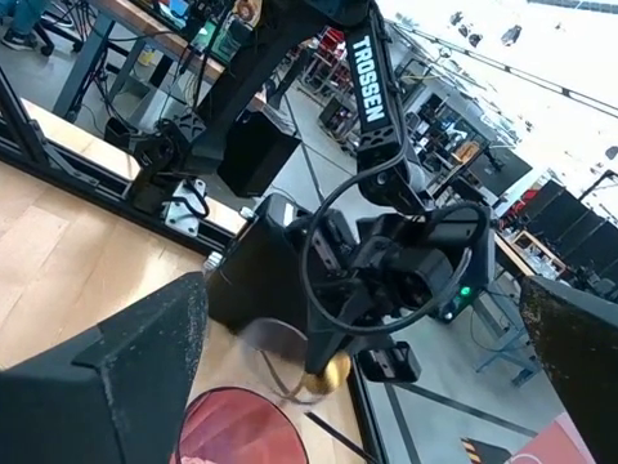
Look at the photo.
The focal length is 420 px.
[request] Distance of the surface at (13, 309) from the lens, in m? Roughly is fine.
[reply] approximately 0.41 m
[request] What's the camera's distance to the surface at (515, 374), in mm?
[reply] approximately 3596 mm
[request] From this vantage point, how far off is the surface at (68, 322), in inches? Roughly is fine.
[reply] approximately 17 in
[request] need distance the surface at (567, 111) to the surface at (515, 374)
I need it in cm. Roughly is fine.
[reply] approximately 280 cm
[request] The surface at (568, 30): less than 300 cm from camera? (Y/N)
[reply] N
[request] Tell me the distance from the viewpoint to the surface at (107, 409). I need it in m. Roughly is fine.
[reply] approximately 0.06 m
